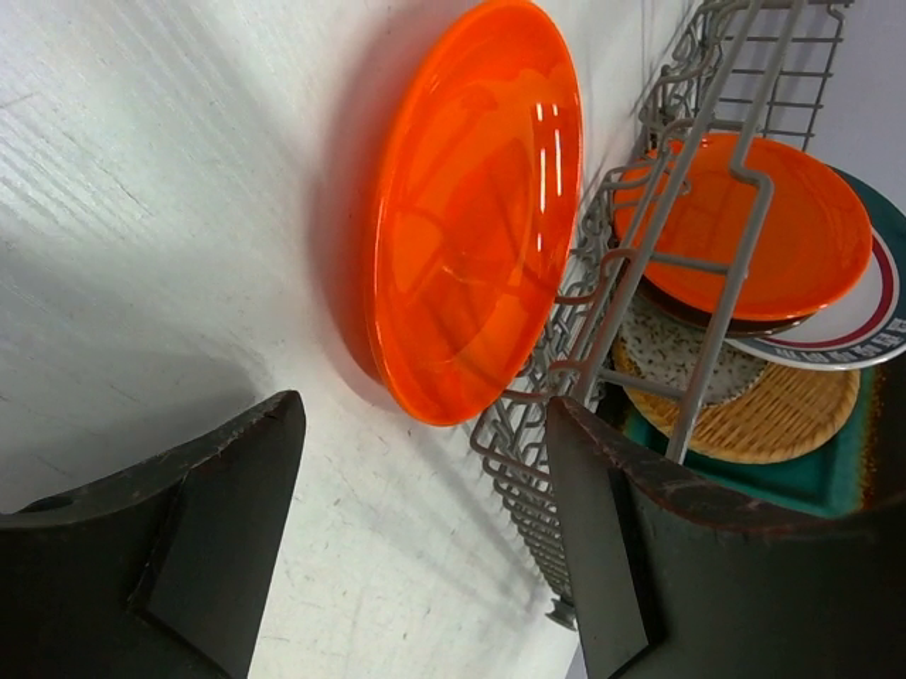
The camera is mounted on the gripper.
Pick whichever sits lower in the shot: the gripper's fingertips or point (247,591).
In the shot, point (247,591) appears lower than the gripper's fingertips.
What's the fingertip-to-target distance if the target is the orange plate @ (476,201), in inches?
Around 3.8 inches, I'd say.
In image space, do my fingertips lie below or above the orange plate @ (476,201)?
In the picture, the fingertips are below the orange plate @ (476,201).
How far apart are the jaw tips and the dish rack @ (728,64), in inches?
Close to 9.2 inches.
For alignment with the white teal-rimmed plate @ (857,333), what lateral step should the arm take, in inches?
Probably 11.5 inches right.
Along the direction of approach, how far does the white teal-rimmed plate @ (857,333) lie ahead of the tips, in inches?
Looks like 6.6 inches.
